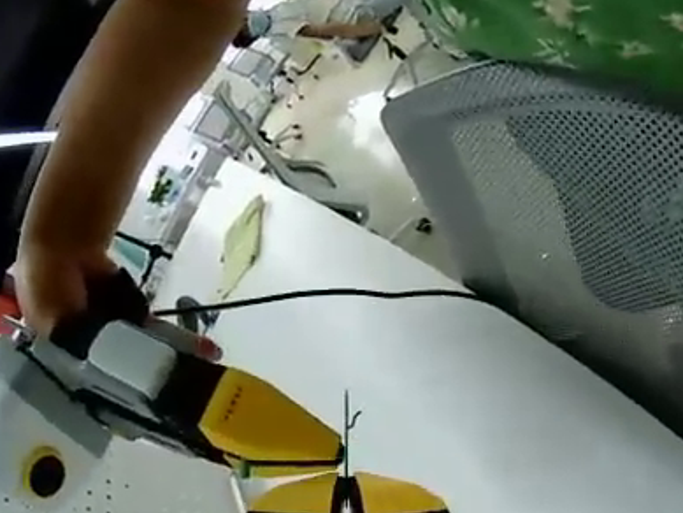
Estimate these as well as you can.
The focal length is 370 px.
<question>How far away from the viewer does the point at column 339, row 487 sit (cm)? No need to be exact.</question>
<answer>~9 centimeters.</answer>
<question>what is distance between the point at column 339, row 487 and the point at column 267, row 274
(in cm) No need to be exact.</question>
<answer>~63 centimeters.</answer>
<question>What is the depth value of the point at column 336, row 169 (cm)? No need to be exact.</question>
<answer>~266 centimeters.</answer>
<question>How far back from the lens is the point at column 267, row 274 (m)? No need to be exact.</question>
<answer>~0.71 meters.</answer>
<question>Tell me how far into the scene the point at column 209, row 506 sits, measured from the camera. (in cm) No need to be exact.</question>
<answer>~40 centimeters.</answer>
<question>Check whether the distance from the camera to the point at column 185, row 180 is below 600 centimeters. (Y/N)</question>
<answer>Y.</answer>
